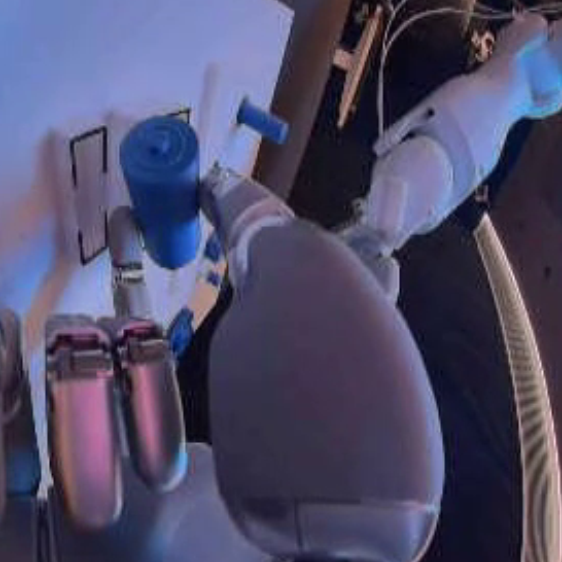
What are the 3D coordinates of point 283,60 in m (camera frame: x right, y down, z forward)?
(0.015, -0.206, 0.295)

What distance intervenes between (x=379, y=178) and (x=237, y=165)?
0.570 ft

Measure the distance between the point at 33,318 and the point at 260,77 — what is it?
253 mm

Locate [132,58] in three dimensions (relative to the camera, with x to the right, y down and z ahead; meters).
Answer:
(-0.064, -0.087, 0.102)

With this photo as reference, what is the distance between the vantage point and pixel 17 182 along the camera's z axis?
0.070 meters

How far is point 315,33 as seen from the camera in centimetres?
37.9

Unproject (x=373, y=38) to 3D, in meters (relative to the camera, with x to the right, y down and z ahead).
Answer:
(0.555, -0.988, 1.261)

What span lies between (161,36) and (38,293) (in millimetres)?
126

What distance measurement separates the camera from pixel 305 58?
380 millimetres

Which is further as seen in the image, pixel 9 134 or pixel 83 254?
pixel 83 254

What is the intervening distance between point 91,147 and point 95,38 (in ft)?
0.127

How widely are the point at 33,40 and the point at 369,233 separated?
352mm

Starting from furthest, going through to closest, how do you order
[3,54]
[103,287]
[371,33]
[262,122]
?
1. [371,33]
2. [262,122]
3. [103,287]
4. [3,54]

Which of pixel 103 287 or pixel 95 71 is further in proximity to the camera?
pixel 103 287

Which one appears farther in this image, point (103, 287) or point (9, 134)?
point (103, 287)

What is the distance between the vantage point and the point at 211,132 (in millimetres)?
199

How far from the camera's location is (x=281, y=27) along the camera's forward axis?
24.8 cm

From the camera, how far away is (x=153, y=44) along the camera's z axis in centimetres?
11.0

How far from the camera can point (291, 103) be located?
406 millimetres

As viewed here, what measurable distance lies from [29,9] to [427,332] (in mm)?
1651

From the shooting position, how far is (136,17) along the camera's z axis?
93 millimetres

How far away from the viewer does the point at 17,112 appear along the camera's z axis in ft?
0.195

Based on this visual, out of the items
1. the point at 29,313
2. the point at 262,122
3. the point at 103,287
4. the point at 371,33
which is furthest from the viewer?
the point at 371,33
